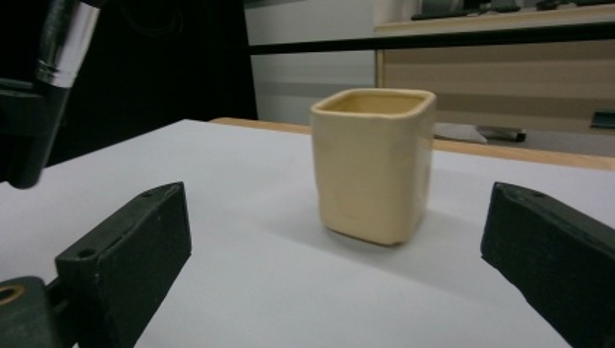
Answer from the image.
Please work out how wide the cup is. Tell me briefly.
About 92mm, judging by the image.
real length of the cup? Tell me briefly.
close to 132mm
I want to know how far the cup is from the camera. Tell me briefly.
Looks like 207mm.
